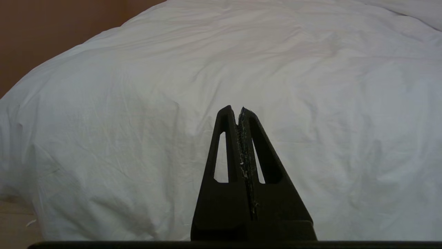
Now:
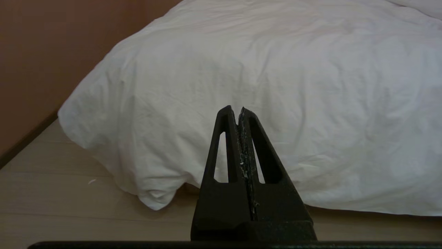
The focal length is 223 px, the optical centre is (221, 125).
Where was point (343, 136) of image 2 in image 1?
[315, 207]
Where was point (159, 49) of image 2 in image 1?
[73, 80]
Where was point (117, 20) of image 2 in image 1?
[94, 25]
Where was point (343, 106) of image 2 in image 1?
[316, 166]
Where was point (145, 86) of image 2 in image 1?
[50, 132]
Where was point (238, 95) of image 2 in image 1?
[171, 147]
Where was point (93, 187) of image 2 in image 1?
[32, 229]
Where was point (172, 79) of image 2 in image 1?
[85, 123]
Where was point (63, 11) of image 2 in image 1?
[19, 16]
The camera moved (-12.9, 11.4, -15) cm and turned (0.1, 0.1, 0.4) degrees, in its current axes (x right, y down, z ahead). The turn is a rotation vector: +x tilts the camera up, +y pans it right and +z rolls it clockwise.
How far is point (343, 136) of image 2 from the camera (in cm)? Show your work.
In image 1: (315, 207)
Lens distortion: small
Corrected for the turn = (315, 207) rotated by (-0.1, -0.1, -0.4) degrees = (315, 207)
Shift in y = 207 - 136 = 71 px
Pixels from centre = 207 - 125 = 82 px
Depth = (focal length * move down - pixels from centre * move ahead) / shift = (223 * 11.4 - 82 * (-15)) / 71 = (2542.2 - (-1230)) / 71 = 3772.2 / 71 = 53.1 cm
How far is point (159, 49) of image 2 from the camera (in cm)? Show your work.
In image 1: (73, 80)
Lens distortion: small
Corrected for the turn = (73, 80) rotated by (-0.1, -0.1, -0.4) degrees = (72, 81)
Shift in x = 72 - 159 = -87 px
Pixels from centre = 72 - 221 = -149 px
Depth = (focal length * move right - pixels from centre * move ahead) / shift = (223 * (-12.9) - (-149) * (-15)) / (-87) = (-2876.7 - 2235) / (-87) = -5111.7 / (-87) = 58.8 cm
